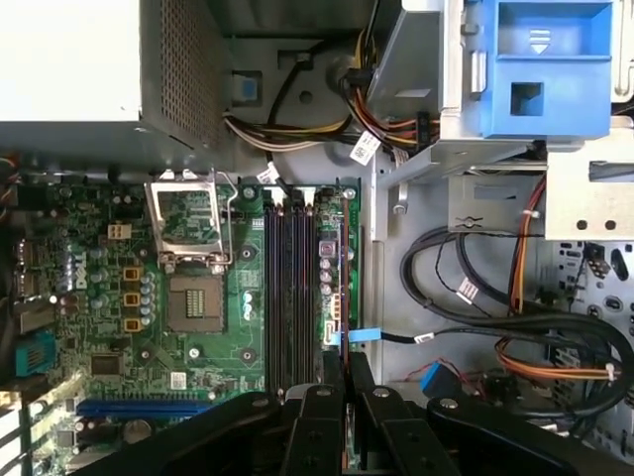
Prompt: From the viewpoint of this shot, is the green motherboard located at x=109, y=298 under 14 centimetres away?
Response: No.

Prompt: Which object, pixel x=429, y=258 or pixel x=52, y=154, has more distance to the camera? Tell me briefly.
Response: pixel x=429, y=258

Prompt: How far into the scene is pixel x=155, y=94, counting from the camera? Tell me briefly.
Response: Approximately 14.8 centimetres.

Prompt: Guess how far pixel x=357, y=74 is from the lens. Tell me briefly.
Response: Depth: 21.8 centimetres.

Prompt: Is pixel x=487, y=39 set back farther from the camera than pixel x=140, y=283?
Response: No.

